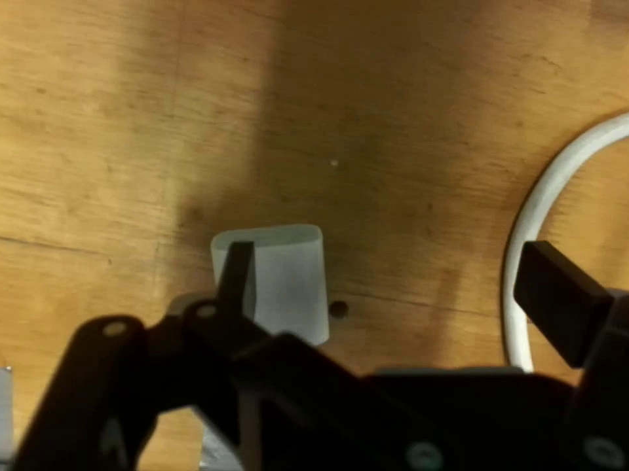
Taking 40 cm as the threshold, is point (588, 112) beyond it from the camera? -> No.
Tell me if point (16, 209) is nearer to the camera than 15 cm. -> No.
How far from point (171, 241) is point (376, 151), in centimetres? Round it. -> Approximately 9 cm.
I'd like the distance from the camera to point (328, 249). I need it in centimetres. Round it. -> I'd estimate 20 cm.
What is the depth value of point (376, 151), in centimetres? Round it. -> I'd say 19 cm.
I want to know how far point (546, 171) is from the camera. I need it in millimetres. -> About 197 mm.
